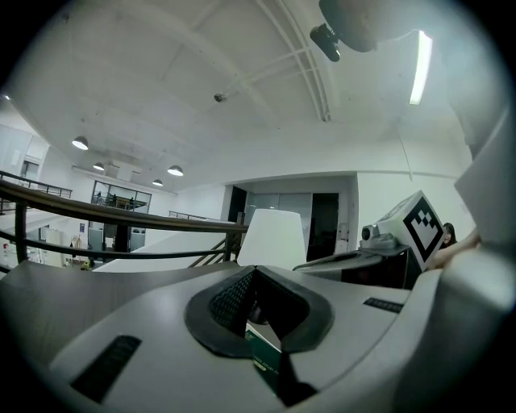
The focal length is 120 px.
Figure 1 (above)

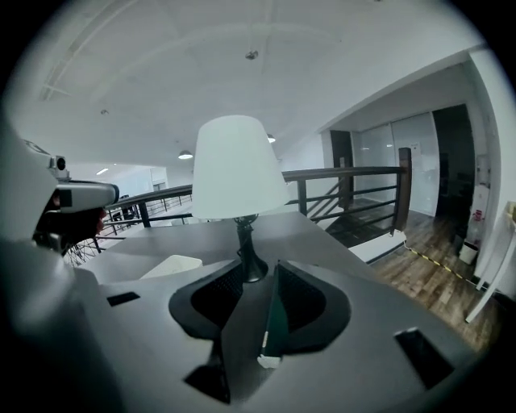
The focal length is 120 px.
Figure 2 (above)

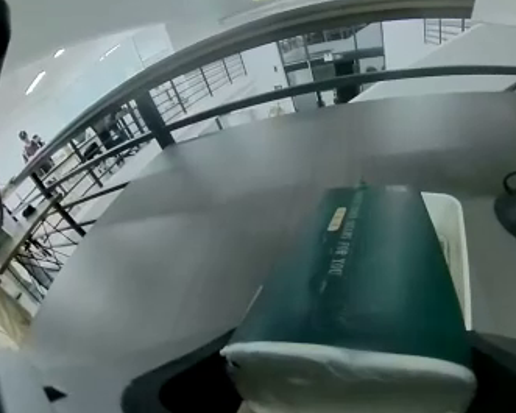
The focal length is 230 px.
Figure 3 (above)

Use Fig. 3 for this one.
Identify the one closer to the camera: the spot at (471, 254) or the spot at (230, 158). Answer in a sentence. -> The spot at (471, 254) is closer to the camera.
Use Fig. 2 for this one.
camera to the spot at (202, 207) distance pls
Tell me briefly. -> Around 19cm.
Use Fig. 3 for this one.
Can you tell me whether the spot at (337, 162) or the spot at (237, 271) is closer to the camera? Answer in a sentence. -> Pretty sure it's the spot at (237, 271).
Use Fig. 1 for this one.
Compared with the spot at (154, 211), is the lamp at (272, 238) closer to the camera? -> Yes.
